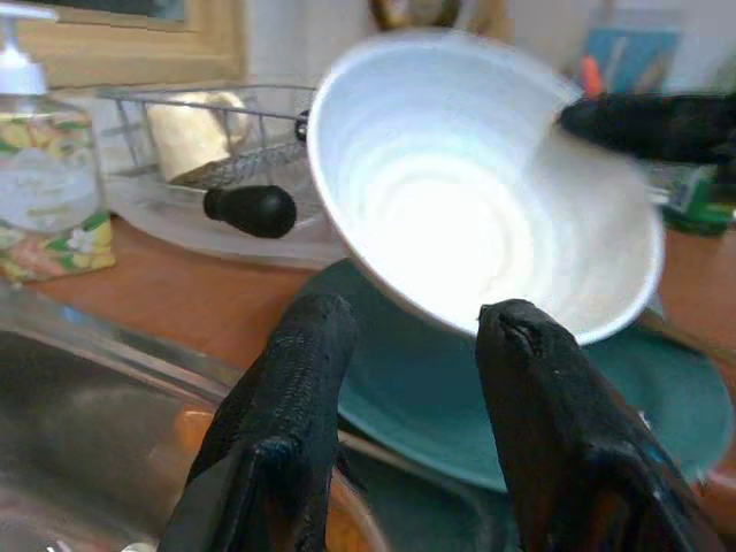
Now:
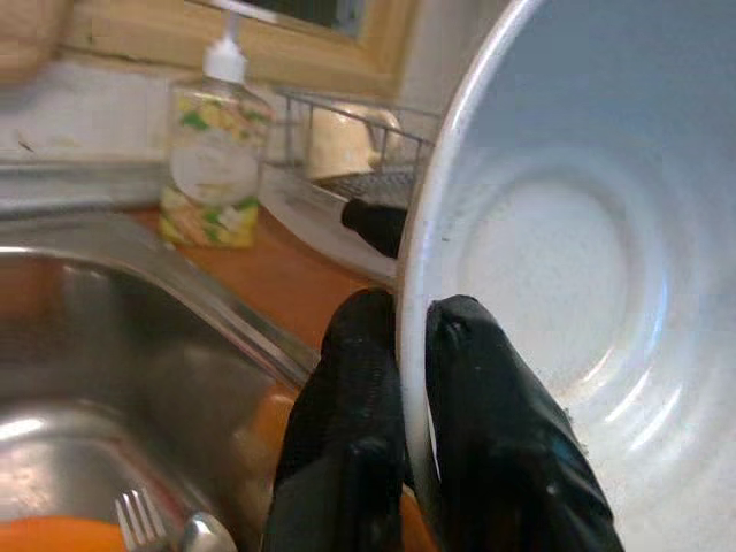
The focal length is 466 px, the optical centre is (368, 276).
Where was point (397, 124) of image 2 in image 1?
[241, 104]
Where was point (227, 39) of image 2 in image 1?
[9, 49]
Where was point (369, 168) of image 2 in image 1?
[226, 154]
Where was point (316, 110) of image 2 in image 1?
[152, 107]
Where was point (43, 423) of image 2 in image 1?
out of view
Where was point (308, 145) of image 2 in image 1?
[155, 145]
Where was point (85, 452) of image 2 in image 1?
out of view
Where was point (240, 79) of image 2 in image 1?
[42, 90]
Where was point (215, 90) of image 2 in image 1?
[14, 107]
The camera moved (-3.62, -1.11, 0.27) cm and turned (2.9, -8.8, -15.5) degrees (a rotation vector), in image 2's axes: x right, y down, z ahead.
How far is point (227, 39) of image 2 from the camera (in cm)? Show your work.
In image 1: (9, 49)
Lens distortion: small
Corrected for the turn = (9, 49) rotated by (-2.9, 8.8, 15.5) degrees = (178, 27)
Disparity in x = 178 - 227 = -49 px
Pixels from centre = 178 - 368 = -190 px
Depth = (focal length · move right - pixels from centre · move ahead) / disparity = (466 · (-3.62) - (-190) · 0.27) / (-49) = (-1686.92 - (-51.3)) / (-49) = -1635.62 / (-49) = 33.4 cm
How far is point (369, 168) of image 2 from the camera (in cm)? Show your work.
In image 1: (226, 154)
Lens distortion: small
Corrected for the turn = (226, 154) rotated by (-2.9, 8.8, 15.5) degrees = (334, 159)
Disparity in x = 334 - 369 = -35 px
Pixels from centre = 334 - 368 = -34 px
Depth = (focal length · move right - pixels from centre · move ahead) / disparity = (466 · (-3.62) - (-34) · 0.27) / (-35) = (-1686.92 - (-9.18)) / (-35) = -1677.74 / (-35) = 47.9 cm
